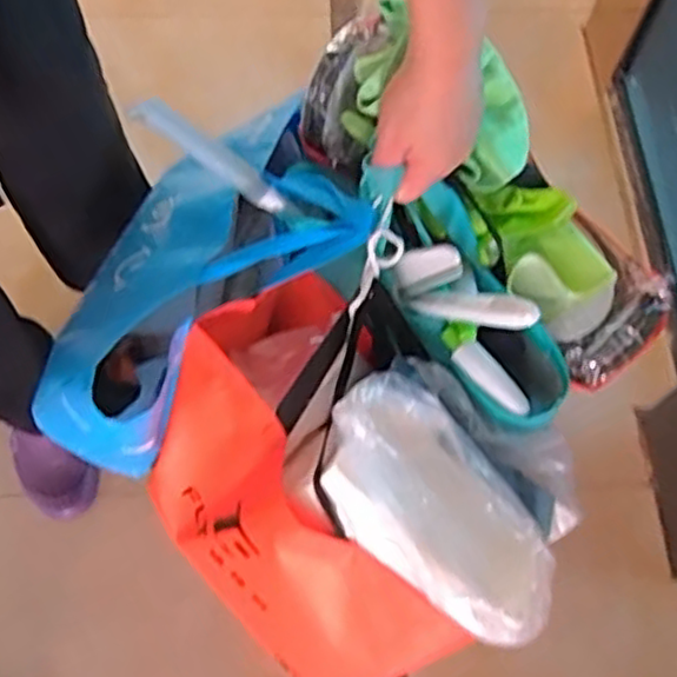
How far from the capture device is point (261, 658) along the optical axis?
0.863m

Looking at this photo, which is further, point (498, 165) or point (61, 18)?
point (61, 18)

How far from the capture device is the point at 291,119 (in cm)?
78.5

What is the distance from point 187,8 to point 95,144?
0.748 meters

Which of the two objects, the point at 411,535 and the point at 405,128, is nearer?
the point at 405,128

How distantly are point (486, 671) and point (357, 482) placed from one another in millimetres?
425

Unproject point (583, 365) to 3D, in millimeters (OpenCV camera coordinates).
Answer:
(200, 21, 663)

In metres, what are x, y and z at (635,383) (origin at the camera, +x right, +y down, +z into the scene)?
(0.382, 0.056, 1.047)

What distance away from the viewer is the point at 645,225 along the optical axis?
1.106 metres

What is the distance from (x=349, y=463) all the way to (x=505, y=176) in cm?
23.9

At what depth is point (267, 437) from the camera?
25.15 inches

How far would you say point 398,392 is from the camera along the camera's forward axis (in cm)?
59.4

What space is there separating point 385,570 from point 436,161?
1.014 feet

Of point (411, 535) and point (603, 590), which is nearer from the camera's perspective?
point (411, 535)

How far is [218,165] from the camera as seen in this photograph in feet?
2.176

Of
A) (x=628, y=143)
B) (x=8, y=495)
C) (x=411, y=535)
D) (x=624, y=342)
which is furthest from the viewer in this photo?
(x=628, y=143)

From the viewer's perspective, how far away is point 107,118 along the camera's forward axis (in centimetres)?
79.7

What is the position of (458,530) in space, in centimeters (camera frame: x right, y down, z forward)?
(8.7, 13.9, 59.1)

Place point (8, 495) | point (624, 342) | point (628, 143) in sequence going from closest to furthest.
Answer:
point (624, 342), point (8, 495), point (628, 143)

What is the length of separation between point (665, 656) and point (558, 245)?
1.719 ft

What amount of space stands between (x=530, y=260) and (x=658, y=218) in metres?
0.505

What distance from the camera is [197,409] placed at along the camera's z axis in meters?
0.687

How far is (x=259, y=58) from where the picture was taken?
4.426 feet
